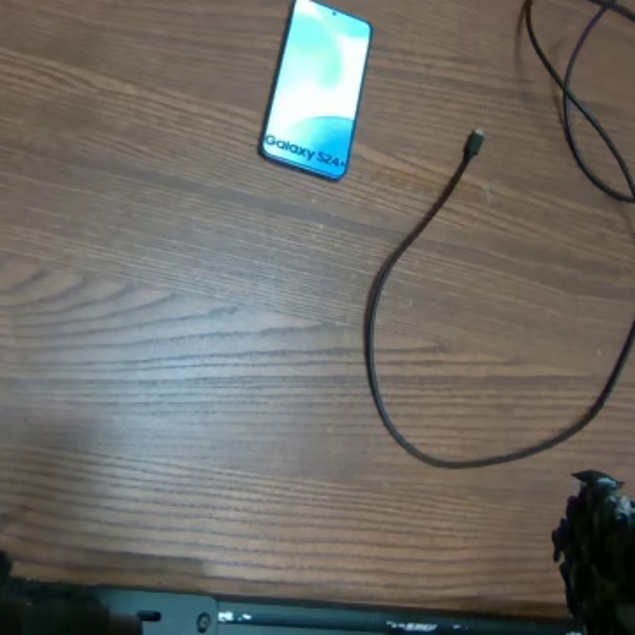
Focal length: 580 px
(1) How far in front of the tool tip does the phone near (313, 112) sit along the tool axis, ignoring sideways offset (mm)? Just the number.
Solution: 432
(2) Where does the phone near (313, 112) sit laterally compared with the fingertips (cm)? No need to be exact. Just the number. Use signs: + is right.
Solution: 5
